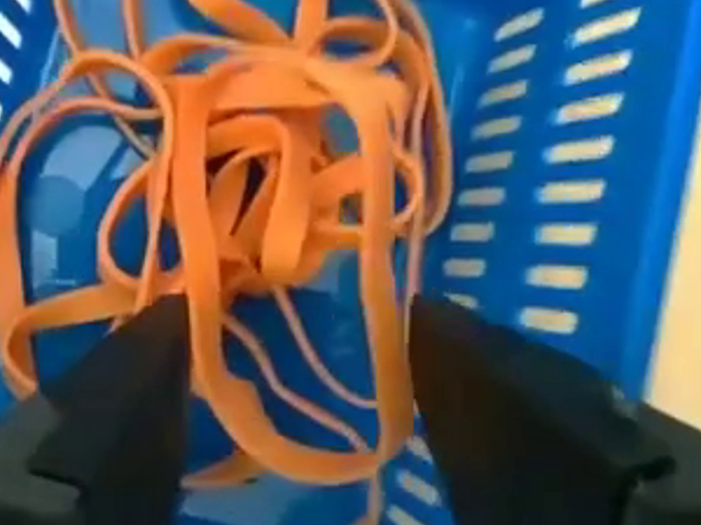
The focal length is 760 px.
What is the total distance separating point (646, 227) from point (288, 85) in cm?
6.3

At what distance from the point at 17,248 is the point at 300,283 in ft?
0.175

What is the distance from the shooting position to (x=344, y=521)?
0.497ft

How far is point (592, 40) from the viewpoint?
13.2 centimetres

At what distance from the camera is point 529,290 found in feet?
0.432

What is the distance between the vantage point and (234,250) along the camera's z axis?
13.5 centimetres

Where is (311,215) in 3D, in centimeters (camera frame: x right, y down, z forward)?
(-0.7, -0.9, 13.7)

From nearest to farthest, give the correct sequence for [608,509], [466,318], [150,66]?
[608,509] < [466,318] < [150,66]

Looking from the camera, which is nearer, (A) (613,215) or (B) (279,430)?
(A) (613,215)

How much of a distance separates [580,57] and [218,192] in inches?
2.61

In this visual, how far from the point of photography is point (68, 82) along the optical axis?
135 millimetres

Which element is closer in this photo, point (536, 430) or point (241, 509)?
point (536, 430)

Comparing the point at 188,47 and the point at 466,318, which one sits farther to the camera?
the point at 188,47

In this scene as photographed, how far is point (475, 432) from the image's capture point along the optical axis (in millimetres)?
89

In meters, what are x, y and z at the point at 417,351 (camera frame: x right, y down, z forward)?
(0.009, 0.012, 0.109)

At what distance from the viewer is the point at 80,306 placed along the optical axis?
0.132 m

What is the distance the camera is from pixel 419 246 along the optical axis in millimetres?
154

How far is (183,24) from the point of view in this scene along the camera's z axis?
145mm

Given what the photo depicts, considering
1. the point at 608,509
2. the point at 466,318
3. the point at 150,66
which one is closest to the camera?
the point at 608,509

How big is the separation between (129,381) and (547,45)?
10.3 cm

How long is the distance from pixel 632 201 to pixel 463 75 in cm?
5.6

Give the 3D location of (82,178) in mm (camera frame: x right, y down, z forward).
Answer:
(-51, -16, 138)

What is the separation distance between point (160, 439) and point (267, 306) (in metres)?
0.066
